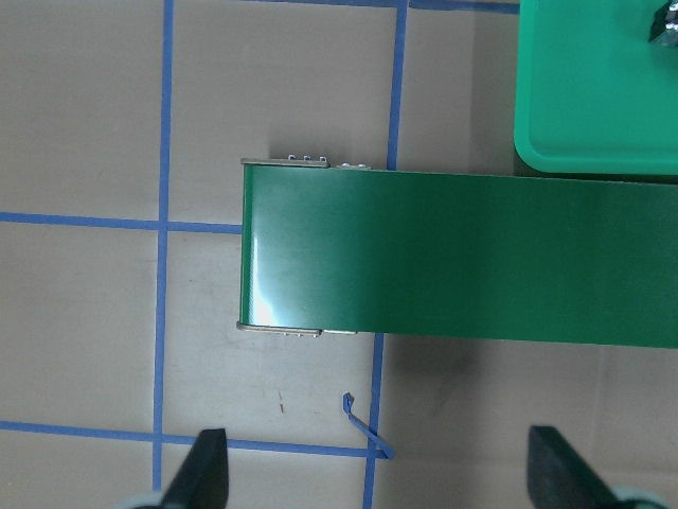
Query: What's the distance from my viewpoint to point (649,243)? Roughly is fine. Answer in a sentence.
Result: From the lens, point (649,243) is about 441 millimetres away.
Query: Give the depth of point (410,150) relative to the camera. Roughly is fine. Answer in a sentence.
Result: From the look of it, point (410,150) is 511 millimetres from the camera.
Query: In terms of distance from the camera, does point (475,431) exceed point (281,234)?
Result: yes
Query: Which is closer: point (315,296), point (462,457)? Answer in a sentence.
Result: Weighing point (315,296) against point (462,457) for camera distance, the nearer is point (315,296).
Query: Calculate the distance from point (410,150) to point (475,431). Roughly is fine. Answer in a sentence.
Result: Point (410,150) and point (475,431) sit about 312 millimetres from each other.
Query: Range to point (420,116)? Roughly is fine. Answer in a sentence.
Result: The distance between the lens and point (420,116) is 507 millimetres.
